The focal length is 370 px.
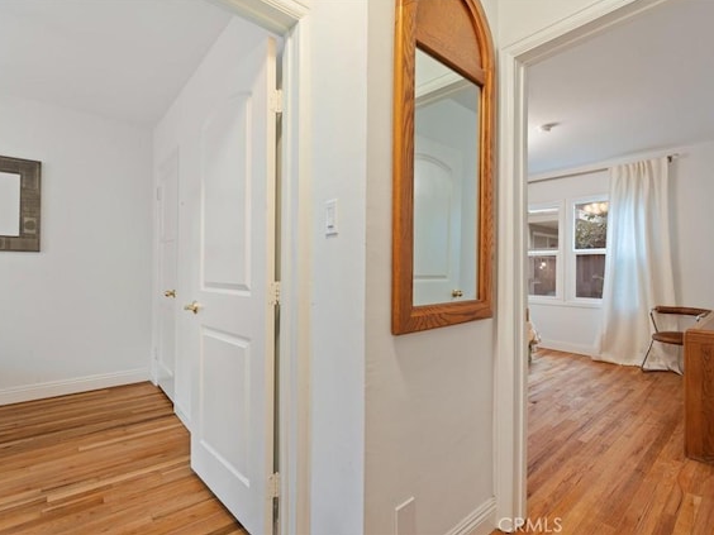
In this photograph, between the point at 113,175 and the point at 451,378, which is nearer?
the point at 451,378

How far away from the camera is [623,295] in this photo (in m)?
4.19

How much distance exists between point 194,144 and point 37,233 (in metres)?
1.87

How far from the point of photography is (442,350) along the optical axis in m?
1.30

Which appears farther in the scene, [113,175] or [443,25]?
[113,175]

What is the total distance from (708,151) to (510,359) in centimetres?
402

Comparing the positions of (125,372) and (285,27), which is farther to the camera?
(125,372)

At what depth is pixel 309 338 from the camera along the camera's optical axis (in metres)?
1.34

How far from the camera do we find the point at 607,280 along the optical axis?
14.1 ft

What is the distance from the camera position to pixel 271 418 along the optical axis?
1.43m

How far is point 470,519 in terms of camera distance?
4.71ft

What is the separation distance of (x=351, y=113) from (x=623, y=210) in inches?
169

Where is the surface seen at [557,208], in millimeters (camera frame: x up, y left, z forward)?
(793, -2683, 4894)

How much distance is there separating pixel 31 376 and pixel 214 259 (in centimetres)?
246

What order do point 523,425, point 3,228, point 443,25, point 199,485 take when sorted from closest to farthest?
point 443,25, point 523,425, point 199,485, point 3,228

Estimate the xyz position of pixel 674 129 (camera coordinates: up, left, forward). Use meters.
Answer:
(1.32, -3.03, 3.46)

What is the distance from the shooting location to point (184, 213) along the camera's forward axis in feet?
7.74

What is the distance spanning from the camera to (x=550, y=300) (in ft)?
16.3

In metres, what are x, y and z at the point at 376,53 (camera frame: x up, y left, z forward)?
(0.64, -0.06, 1.12)

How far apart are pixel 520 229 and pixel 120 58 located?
263cm

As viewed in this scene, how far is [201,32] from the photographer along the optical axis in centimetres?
216

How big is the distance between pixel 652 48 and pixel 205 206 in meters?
2.81

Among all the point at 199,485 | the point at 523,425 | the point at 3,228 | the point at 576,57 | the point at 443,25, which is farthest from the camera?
the point at 3,228
